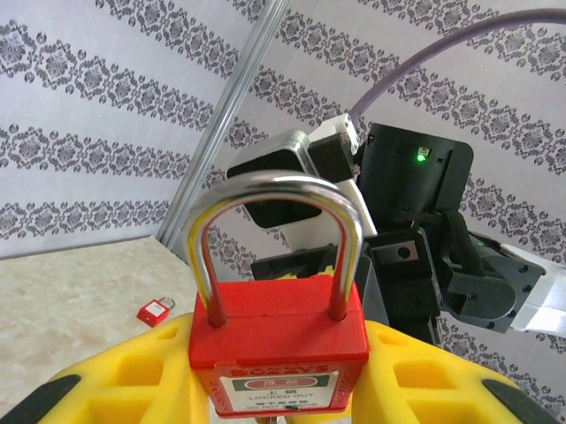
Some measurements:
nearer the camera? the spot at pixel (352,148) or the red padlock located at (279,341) the red padlock located at (279,341)
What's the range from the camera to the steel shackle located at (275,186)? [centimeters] 5.8 centimeters
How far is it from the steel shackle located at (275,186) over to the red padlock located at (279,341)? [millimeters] 35 millimeters
